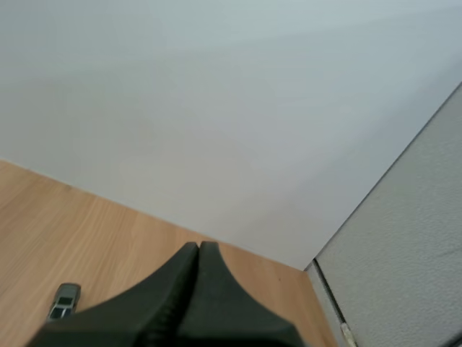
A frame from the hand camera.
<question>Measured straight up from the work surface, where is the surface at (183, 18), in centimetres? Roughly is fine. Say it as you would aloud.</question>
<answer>Thirty-four centimetres</answer>
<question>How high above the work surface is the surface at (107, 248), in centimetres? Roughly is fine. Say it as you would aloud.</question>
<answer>Zero centimetres</answer>
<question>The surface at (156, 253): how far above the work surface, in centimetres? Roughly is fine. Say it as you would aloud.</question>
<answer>Zero centimetres</answer>
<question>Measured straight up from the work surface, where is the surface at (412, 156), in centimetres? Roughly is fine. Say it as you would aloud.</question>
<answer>Thirty-five centimetres</answer>
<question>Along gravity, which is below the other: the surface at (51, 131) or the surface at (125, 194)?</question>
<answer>The surface at (125, 194)</answer>
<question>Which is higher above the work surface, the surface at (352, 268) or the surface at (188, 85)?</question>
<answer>The surface at (188, 85)</answer>
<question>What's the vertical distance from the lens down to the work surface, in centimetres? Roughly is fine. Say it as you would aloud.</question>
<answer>Thirty-five centimetres</answer>
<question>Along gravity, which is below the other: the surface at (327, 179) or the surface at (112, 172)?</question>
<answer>The surface at (112, 172)</answer>
